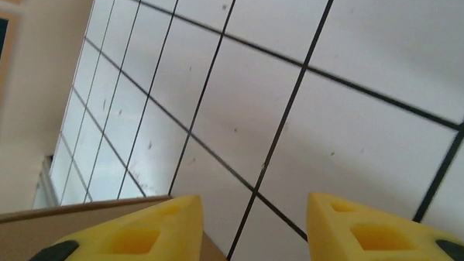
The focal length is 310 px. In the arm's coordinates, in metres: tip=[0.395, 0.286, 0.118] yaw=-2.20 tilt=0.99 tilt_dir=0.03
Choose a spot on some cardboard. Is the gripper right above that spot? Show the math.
Cardboard: pixel (26, 231)
Where the gripper would land: (384, 193)
Error right in the picture: about -0.193 m
Error up in the picture: about -0.023 m
Picture right, in the arm's axes = (cos(yaw), sin(yaw)) = (cos(-2.20), sin(-2.20)) = (-0.589, -0.808)
Picture up, in the arm's axes = (-sin(yaw), cos(yaw)) = (0.808, -0.589)
Move = error right * picture right + error up * picture up = -0.193 * (-0.589, -0.808) + (-0.023) * (0.808, -0.589) = (0.095, 0.169) m
New position = tip + move = (0.395, 0.286) + (0.095, 0.169) = (0.490, 0.455) m
Distance to move = sqrt(0.095^2 + 0.169^2) = 0.194 m
Lined up (within 0.02 m)? 0.194 >= 0.02, so no
